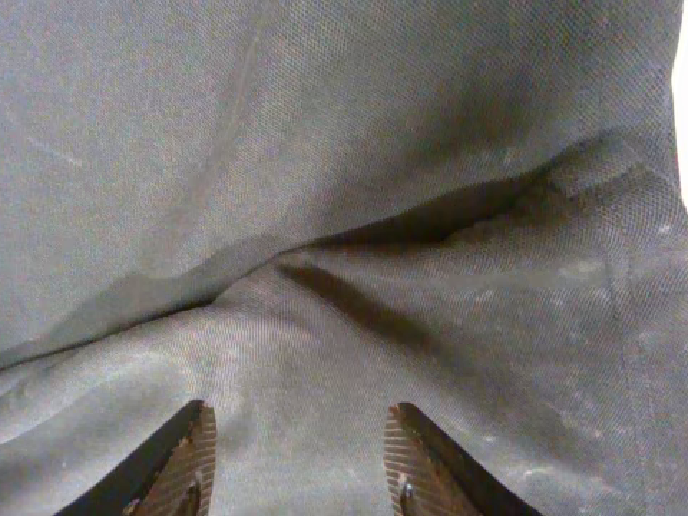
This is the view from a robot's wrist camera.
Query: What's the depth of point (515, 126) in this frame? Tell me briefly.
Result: Maybe 13.2 centimeters.
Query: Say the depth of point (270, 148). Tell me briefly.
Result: 14.5 centimeters or so.
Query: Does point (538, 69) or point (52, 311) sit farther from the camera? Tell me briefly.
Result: Point (52, 311) sits farther back.
